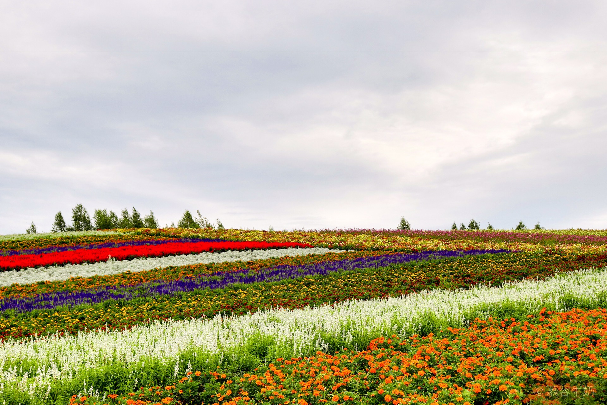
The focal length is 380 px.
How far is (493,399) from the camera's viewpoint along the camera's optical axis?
14.6 feet

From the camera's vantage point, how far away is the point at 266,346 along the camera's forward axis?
6.55m

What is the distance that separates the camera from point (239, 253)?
19828 millimetres

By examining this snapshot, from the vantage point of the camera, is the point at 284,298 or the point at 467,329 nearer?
the point at 467,329

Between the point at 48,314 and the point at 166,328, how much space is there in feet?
14.8

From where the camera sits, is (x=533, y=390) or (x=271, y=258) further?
(x=271, y=258)

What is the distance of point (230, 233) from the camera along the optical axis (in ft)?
96.3

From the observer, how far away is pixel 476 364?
505cm

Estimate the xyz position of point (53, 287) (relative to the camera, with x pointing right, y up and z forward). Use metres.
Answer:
(-8.98, -3.05, 13.62)

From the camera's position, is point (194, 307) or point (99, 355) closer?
point (99, 355)

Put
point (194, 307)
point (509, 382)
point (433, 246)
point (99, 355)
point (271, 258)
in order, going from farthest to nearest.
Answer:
point (433, 246)
point (271, 258)
point (194, 307)
point (99, 355)
point (509, 382)

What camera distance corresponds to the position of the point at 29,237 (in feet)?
88.1

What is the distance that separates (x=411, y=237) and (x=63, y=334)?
24556 mm

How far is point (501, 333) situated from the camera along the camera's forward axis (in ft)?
21.8

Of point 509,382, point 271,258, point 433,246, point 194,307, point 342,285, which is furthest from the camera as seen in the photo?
point 433,246

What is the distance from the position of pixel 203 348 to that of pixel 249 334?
0.99 metres

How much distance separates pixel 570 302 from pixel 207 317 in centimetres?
878

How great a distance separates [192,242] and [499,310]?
1943cm

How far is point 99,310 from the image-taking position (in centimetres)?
1016

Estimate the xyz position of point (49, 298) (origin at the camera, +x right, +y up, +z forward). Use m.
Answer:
(-7.88, -2.98, 11.77)

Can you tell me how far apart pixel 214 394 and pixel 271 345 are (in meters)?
1.77

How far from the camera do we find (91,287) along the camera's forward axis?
43.8 feet

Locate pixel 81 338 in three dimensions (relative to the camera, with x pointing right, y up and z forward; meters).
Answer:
(-4.34, -2.65, 7.43)
